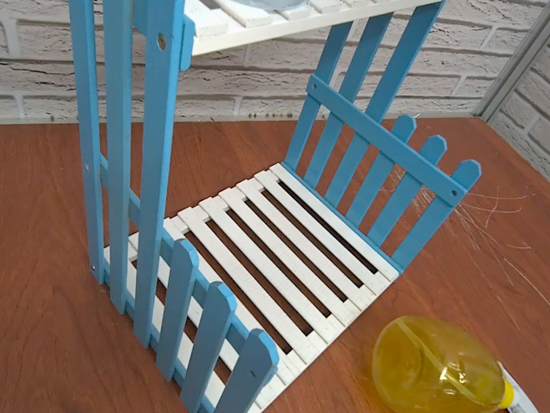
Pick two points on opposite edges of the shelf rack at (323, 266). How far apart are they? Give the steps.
Real span ≈ 34.3 cm
Opposite edges: (82, 179), (446, 149)
Span in the image = √((446 - 82)² + (179 - 149)²) = 365 px
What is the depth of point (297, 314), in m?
0.425
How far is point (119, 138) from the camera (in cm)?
24.5
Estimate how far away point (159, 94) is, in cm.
19.4
